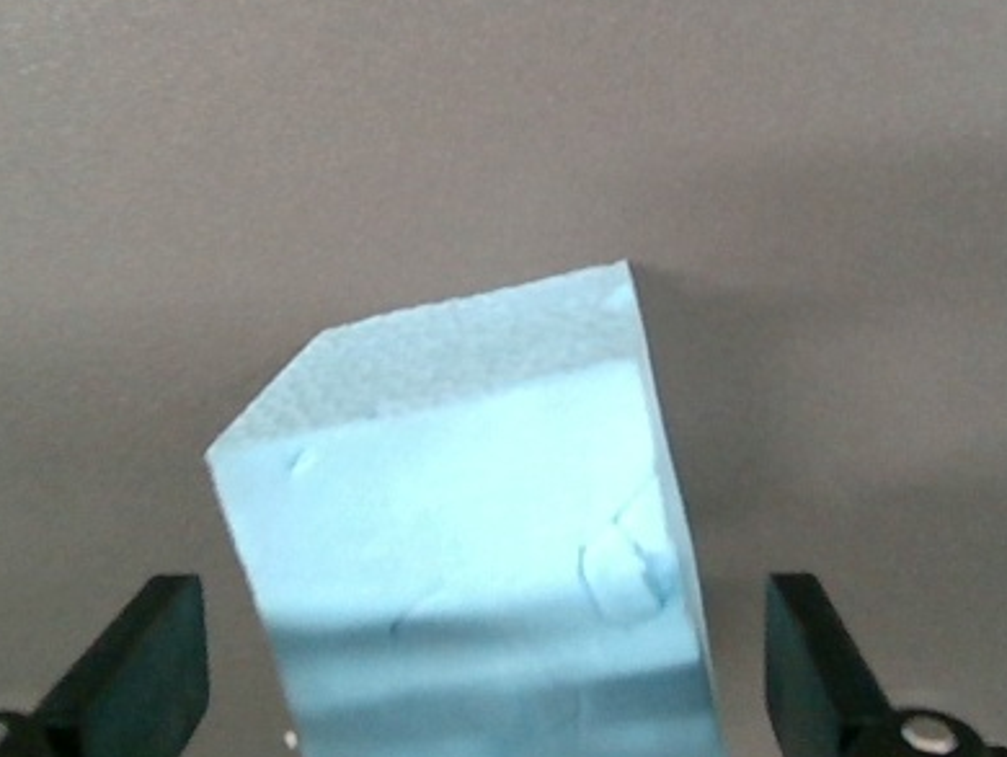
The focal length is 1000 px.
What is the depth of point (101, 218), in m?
0.183
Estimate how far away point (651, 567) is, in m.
0.123
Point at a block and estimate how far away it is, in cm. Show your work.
Pixel: (453, 502)
Edges: (258, 612), (681, 518)
Apparent size = √((681 - 258)² + (612 - 518)²) = 433 px
True size ≈ 5.5 cm
Distance from the camera = focal length × true size / apparent size = 1000 × 5.5 / 433 = 12.7 cm
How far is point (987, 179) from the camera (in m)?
0.174
